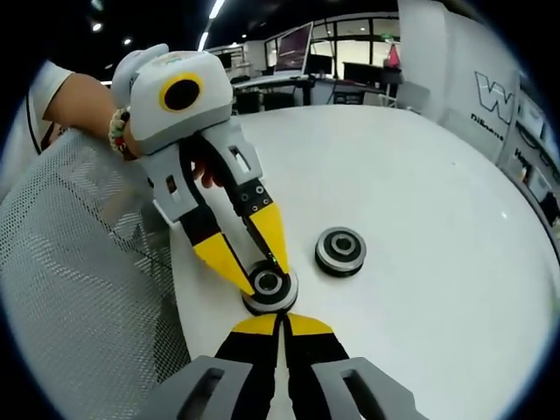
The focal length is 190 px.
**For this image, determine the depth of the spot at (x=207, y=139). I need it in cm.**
12.3

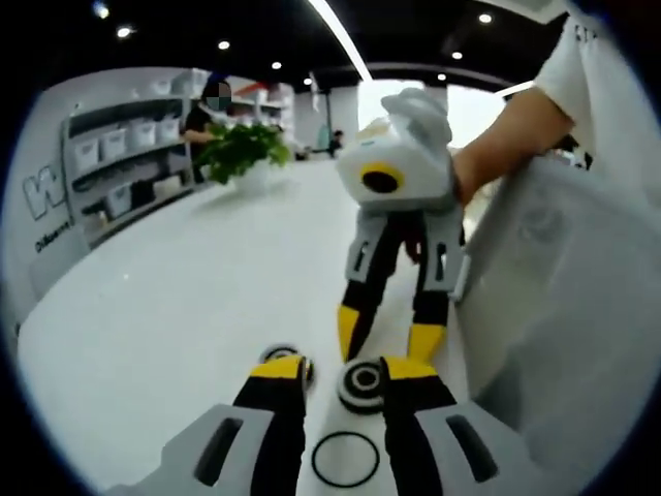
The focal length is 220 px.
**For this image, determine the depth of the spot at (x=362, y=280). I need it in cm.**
16.9

